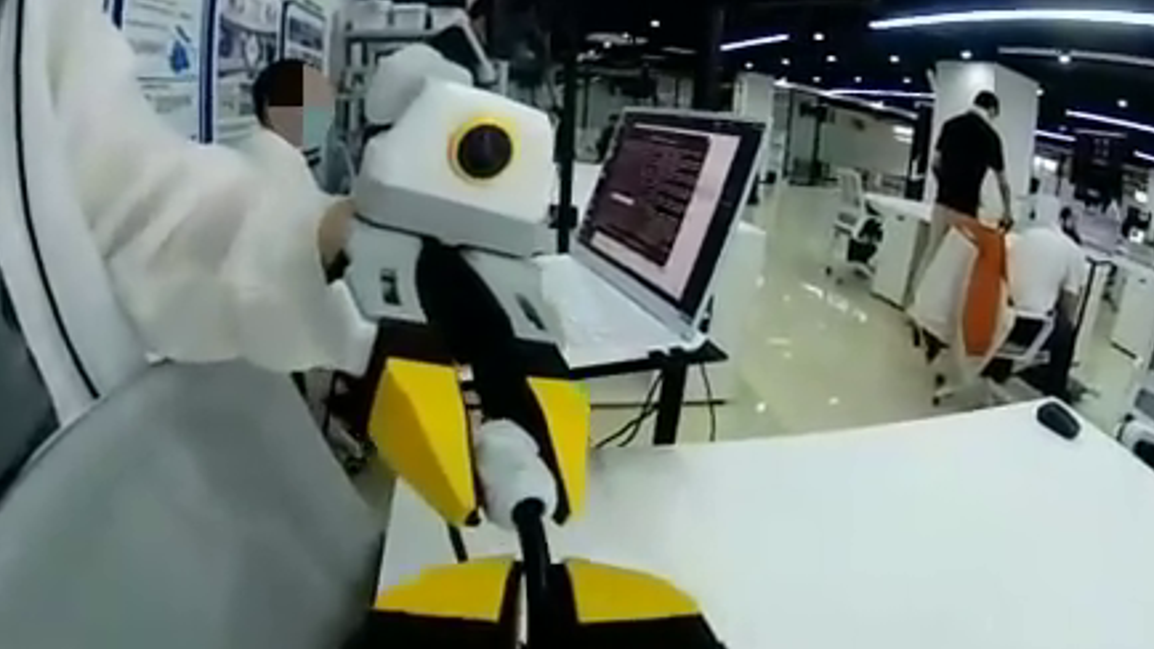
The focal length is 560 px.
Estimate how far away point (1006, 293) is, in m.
1.806
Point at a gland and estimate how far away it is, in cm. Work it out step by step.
Pixel: (514, 464)
Endpoints: (478, 479), (543, 463)
Span in the image = sqrt((543 - 478)^2 + (479 - 463)^2) = 67 px
Real span ≈ 1.8 cm
Depth = focal length * real span / span in the image = 560 * 1.8 / 67 = 15.0 cm
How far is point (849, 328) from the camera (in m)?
3.255
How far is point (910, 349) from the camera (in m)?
2.922
